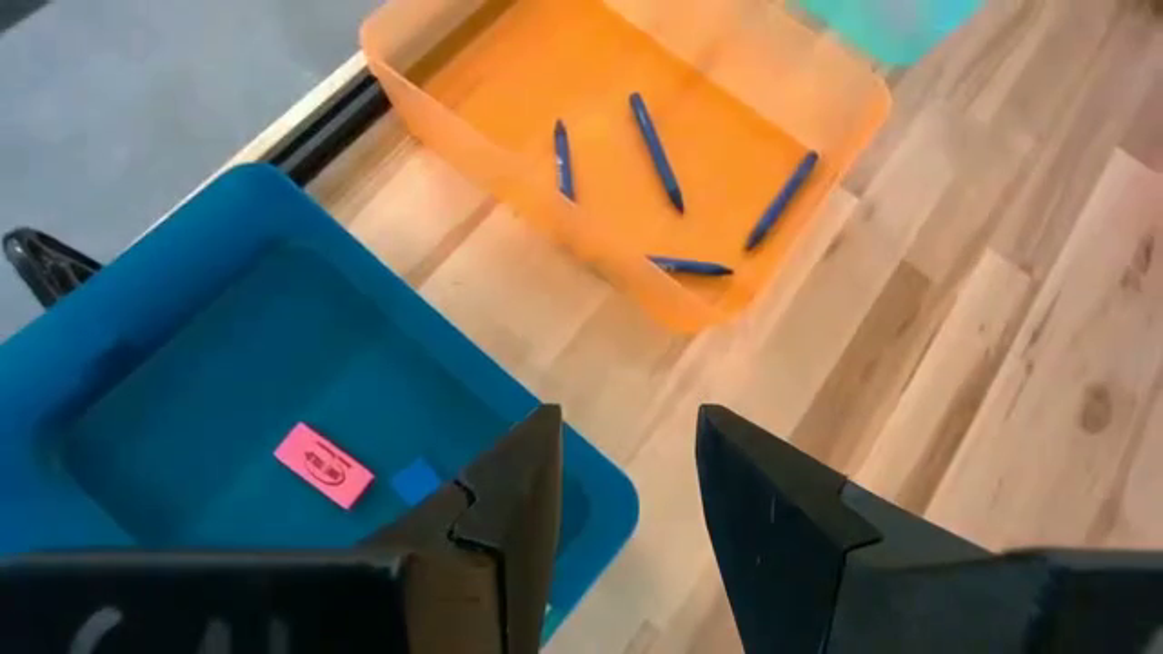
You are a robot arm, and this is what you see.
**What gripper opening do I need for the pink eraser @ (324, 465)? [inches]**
0.9

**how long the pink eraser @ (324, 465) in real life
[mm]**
51

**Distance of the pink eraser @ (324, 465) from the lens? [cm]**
30.0

